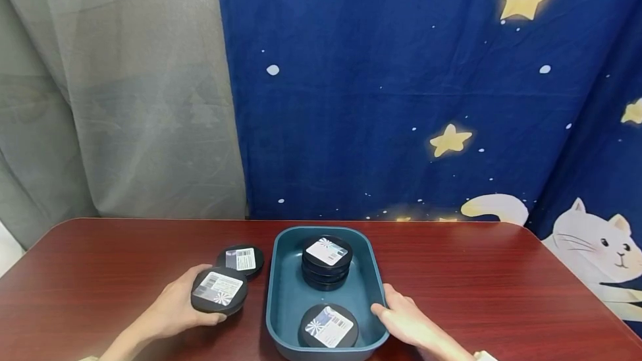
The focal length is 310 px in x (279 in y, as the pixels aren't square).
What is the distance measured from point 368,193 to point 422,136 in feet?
0.522

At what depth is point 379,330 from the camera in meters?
0.434

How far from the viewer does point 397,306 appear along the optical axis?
15.72 inches

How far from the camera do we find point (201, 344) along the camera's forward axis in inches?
16.00

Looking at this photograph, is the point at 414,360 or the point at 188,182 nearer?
the point at 414,360

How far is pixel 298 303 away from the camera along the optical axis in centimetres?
48.7

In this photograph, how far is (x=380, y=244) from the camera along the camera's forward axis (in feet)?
2.044

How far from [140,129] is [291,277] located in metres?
0.387

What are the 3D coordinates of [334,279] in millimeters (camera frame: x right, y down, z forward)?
(21, 179, 501)

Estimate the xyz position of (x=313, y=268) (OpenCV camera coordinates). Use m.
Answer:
(-0.012, 0.156, 0.489)

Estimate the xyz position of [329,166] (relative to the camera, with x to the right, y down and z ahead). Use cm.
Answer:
(1.6, -2.8, 58.8)

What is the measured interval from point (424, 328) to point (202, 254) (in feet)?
1.227

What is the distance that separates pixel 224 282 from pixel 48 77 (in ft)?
1.707

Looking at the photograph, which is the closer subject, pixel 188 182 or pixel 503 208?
pixel 188 182

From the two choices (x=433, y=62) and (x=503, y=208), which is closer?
(x=433, y=62)

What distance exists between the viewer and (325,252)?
1.610 ft

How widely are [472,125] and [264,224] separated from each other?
0.450 m

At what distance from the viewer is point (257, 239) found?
1.920ft

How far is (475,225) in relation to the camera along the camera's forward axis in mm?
708

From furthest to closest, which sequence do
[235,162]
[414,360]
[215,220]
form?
[215,220]
[235,162]
[414,360]

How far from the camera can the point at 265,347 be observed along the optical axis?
1.357 ft

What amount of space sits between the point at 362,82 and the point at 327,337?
0.422 m

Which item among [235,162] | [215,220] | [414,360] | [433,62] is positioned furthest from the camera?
[215,220]
